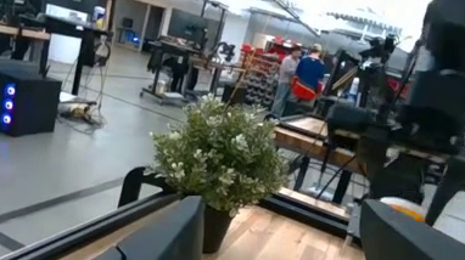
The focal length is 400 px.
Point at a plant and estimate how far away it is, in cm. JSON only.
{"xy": [220, 164], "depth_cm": 50.1}
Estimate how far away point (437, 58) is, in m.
0.357
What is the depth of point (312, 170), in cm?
247.7
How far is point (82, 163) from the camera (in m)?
2.961
